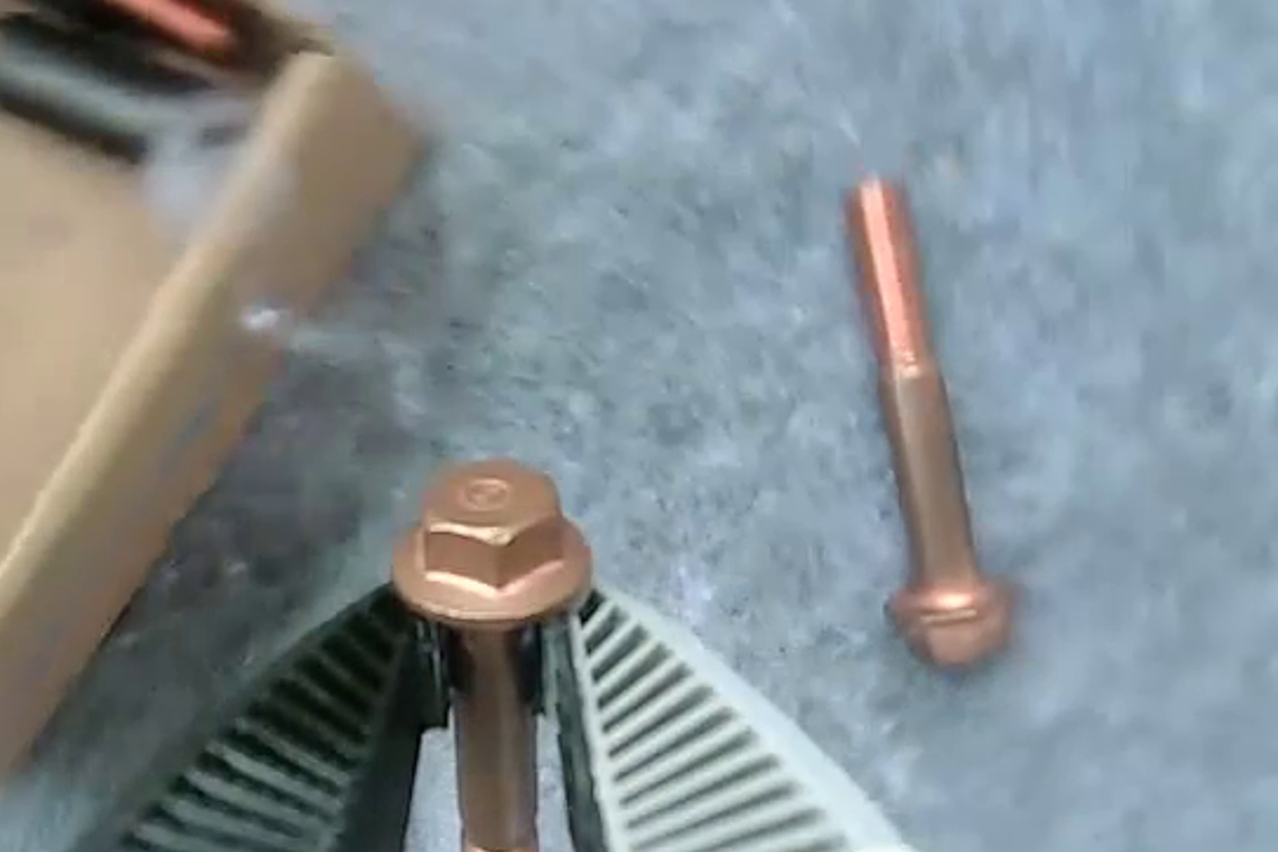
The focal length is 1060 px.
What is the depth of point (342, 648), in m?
0.111
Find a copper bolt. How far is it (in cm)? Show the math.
Pixel: (952, 615)
Opposite edges: (850, 228), (966, 665)
Apparent span = sqrt((966 - 850)^2 + (665 - 228)^2) = 452 px
Physical span ≈ 7.0 cm
Depth = focal length * physical span / apparent span = 1060 * 7.0 / 452 = 16.4 cm
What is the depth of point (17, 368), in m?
0.198
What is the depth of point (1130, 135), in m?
0.160
